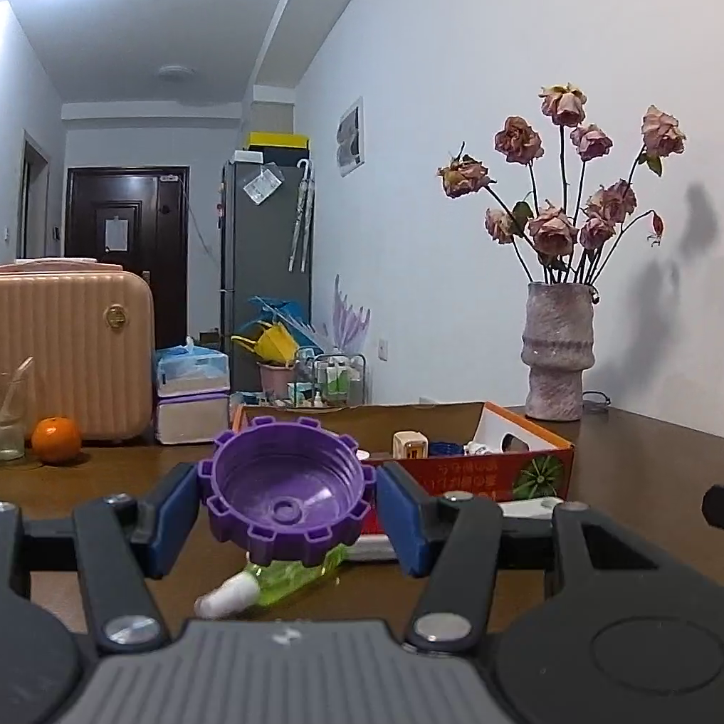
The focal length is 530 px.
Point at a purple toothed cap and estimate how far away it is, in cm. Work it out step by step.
Position in the image: (286, 490)
Opposite edges: (203, 491), (371, 491)
Apparent span = 371 - 203 = 168 px
True span ~ 4.6 cm
Depth = focal length * true span / apparent span = 530 * 4.6 / 168 = 14.5 cm
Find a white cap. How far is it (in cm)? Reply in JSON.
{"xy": [239, 590], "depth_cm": 31.1}
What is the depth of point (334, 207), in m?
2.851
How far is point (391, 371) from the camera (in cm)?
212.6
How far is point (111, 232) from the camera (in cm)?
460.5
